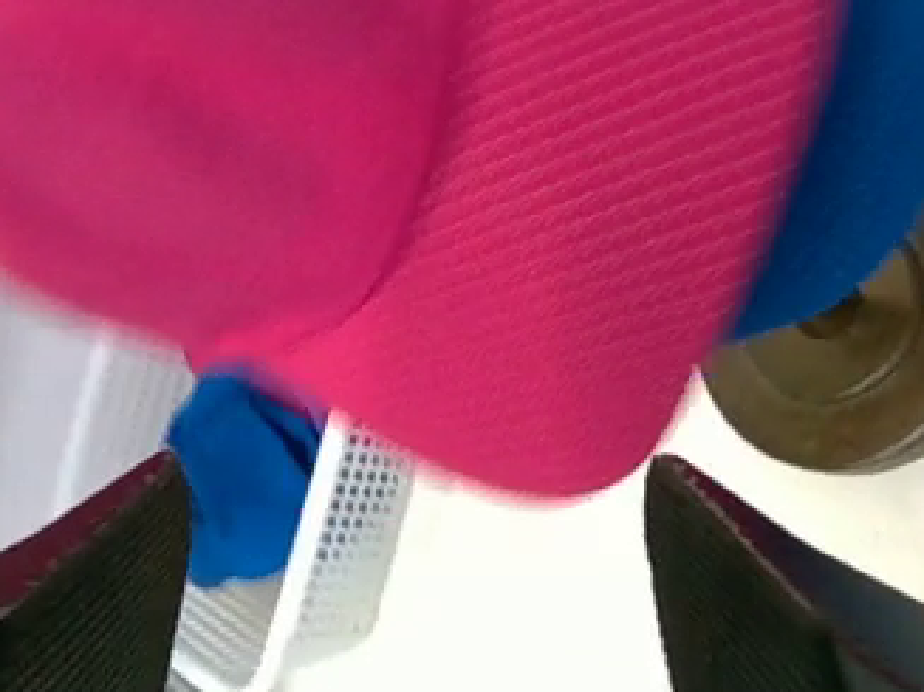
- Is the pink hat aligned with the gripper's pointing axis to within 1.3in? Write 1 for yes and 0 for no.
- 1
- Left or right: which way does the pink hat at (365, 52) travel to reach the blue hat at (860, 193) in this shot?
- right
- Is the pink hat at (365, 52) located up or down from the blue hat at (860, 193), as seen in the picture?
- up
